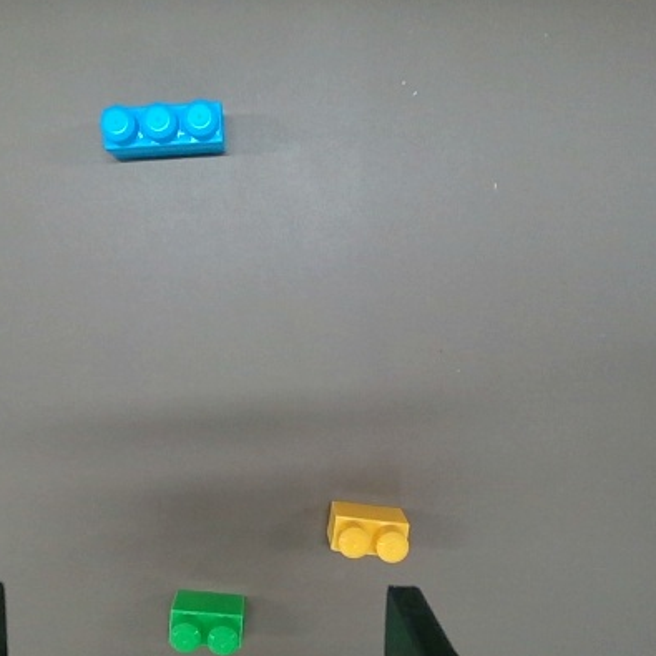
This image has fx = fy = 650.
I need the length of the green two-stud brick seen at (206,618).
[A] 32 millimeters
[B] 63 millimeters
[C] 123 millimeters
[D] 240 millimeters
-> B
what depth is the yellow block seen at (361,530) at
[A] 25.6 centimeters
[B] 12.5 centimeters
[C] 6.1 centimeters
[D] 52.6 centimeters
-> D
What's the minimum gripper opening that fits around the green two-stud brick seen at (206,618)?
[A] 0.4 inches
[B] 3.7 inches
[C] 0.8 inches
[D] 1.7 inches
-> D
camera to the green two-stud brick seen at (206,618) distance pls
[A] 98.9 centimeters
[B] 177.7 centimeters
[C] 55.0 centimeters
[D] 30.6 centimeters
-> C
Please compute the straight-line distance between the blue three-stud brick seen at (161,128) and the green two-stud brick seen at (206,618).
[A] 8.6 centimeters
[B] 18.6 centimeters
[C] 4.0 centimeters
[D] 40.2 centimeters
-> D
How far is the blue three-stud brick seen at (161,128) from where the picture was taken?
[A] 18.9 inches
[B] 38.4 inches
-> A
